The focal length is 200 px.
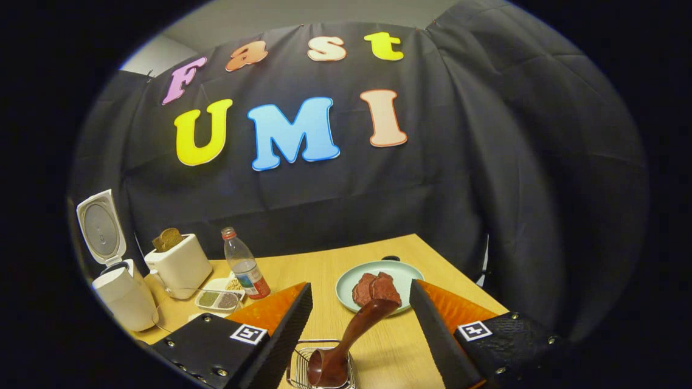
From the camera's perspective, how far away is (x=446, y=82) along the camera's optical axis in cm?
67.6

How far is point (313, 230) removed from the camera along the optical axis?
2.472 ft

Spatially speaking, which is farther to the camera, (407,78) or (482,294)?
(407,78)

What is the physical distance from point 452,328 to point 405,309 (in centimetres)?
29.2

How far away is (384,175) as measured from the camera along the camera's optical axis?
761 millimetres

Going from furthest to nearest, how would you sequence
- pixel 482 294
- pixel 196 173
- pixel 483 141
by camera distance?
pixel 196 173 > pixel 483 141 > pixel 482 294

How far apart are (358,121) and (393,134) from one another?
152mm

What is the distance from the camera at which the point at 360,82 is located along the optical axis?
71.5 cm

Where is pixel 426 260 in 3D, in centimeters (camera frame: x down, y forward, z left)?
(20.5, 47.2, -21.9)

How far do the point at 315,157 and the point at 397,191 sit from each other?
14.17 inches

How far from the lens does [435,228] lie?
0.75m

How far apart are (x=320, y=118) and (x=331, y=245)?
1.903 ft

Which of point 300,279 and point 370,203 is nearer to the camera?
point 300,279

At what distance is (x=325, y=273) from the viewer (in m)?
0.50

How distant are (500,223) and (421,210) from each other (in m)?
0.35

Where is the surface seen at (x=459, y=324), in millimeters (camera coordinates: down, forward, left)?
(77, 67, -58)

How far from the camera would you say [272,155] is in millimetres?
706

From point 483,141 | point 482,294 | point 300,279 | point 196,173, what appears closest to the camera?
point 482,294

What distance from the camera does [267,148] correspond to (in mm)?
700

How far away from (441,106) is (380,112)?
0.28m

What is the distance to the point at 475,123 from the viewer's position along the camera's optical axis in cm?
58.0

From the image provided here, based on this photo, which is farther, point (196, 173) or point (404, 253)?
point (196, 173)

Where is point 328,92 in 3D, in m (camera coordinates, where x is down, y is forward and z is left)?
(-0.480, 0.705, 0.079)
